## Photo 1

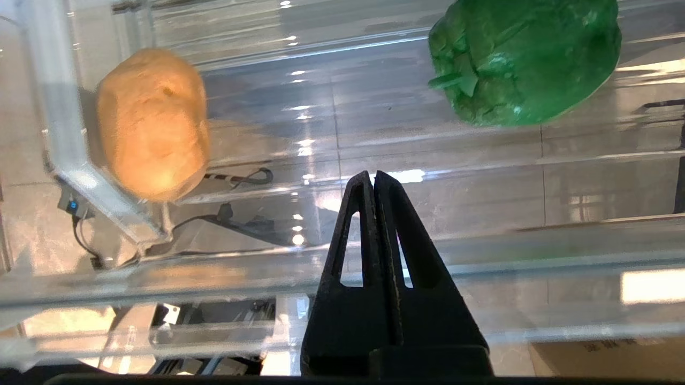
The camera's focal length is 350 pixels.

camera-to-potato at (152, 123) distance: 19.6 cm.
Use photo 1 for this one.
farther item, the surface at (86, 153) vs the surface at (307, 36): The surface at (307, 36).
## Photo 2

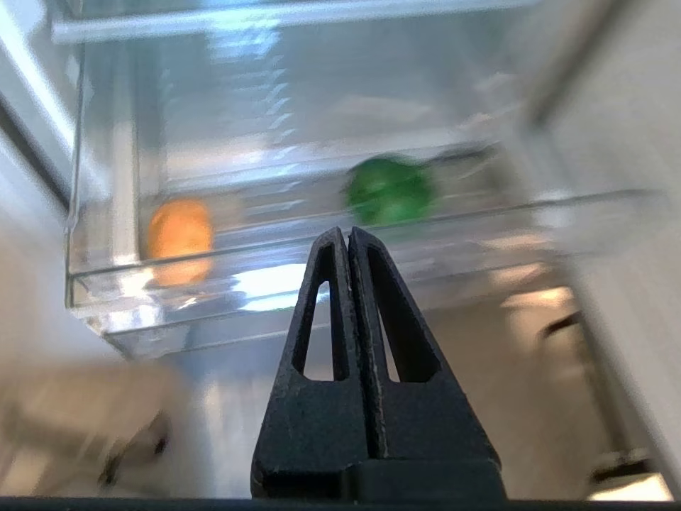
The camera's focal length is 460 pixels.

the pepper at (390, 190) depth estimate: 45.0 cm.
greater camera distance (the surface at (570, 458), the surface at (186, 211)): The surface at (570, 458).
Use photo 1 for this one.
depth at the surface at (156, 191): 21.0 cm.
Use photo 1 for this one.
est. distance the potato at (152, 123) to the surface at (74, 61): 7.3 cm.
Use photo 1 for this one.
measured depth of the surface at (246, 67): 27.6 cm.
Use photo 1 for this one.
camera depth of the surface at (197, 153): 21.6 cm.
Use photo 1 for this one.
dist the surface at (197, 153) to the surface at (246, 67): 9.8 cm.
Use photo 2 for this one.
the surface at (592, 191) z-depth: 45.2 cm.
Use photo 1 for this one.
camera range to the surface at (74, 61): 21.2 cm.
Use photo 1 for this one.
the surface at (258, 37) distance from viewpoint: 27.4 cm.
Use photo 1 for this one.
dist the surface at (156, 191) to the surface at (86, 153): 4.8 cm.
